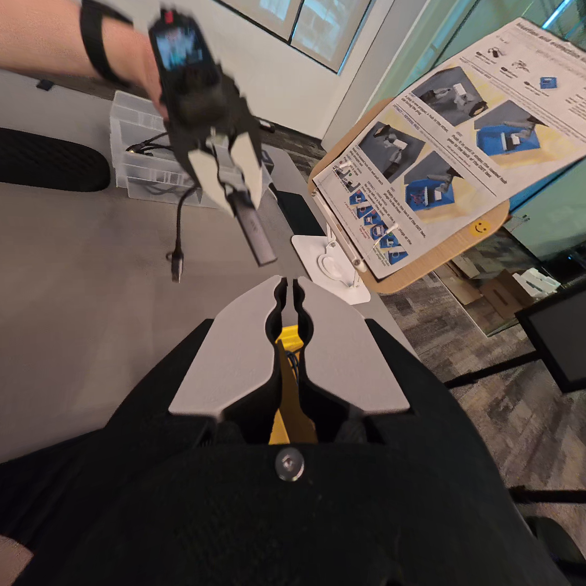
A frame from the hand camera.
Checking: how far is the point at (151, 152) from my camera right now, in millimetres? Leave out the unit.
585
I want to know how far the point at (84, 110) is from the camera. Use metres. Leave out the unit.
0.566
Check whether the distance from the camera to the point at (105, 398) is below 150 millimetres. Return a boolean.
False
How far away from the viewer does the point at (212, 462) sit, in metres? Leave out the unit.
0.050
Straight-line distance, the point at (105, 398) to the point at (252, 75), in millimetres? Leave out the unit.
3293
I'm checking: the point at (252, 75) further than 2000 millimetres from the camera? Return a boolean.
True
